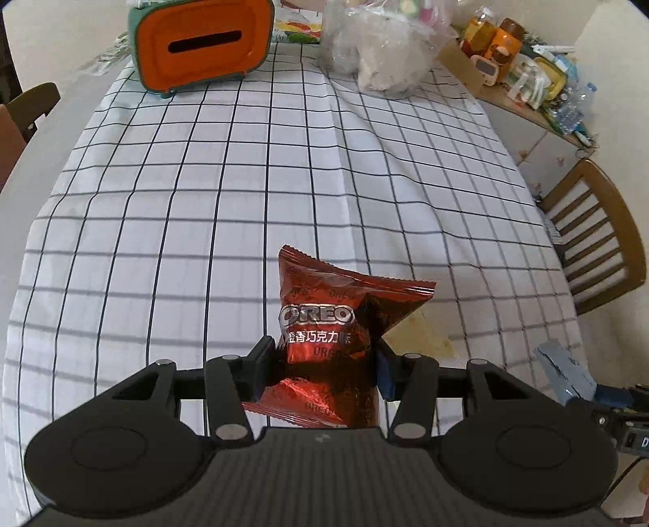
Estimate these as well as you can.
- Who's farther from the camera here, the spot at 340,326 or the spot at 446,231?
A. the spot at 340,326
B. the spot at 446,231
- B
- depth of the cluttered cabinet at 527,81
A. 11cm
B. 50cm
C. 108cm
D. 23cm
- B
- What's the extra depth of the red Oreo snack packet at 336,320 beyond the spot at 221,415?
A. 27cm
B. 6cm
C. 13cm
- B
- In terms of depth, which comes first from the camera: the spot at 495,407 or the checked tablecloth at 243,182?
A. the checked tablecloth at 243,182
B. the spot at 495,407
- B
